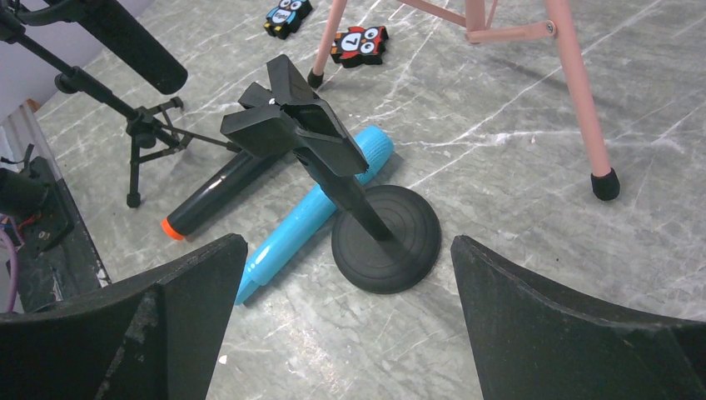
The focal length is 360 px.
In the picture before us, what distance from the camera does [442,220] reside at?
35.5 cm

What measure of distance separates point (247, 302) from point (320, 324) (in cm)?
9.0

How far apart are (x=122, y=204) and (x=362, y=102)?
0.37 m

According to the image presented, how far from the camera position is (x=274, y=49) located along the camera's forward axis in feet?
1.78

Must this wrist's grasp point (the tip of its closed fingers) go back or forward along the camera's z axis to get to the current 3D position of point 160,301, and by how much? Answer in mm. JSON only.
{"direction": "back", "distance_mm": 60}

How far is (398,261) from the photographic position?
33.7 cm

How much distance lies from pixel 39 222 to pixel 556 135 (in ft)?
2.33

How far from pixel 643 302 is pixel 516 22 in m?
0.32

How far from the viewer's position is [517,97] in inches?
15.04

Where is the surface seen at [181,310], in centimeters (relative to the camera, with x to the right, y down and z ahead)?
(-4.9, 3.1, 10.0)

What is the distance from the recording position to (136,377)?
80 mm

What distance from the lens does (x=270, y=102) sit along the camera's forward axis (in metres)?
0.17

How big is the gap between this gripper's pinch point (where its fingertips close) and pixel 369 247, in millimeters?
205

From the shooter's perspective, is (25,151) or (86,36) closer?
(25,151)

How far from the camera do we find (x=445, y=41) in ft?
1.46

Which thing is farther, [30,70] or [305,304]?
[30,70]

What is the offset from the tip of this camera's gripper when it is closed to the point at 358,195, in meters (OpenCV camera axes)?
(0.005, -0.021, 0.108)

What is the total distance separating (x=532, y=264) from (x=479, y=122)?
157 millimetres

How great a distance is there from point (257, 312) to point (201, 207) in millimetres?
144

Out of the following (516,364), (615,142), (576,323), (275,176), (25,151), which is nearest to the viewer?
(576,323)

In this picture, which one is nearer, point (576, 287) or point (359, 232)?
point (576, 287)

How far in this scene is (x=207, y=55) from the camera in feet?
1.93

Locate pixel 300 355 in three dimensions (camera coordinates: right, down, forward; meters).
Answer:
(-0.056, 0.151, 0.346)

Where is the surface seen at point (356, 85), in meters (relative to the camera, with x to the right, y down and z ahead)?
(-0.004, -0.144, 0.461)

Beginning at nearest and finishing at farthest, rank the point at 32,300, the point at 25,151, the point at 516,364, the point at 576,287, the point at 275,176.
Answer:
the point at 516,364
the point at 576,287
the point at 275,176
the point at 32,300
the point at 25,151

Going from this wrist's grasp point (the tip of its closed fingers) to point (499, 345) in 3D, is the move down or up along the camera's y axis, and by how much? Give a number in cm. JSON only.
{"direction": "down", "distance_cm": 2.2}

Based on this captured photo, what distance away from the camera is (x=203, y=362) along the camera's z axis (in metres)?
0.11
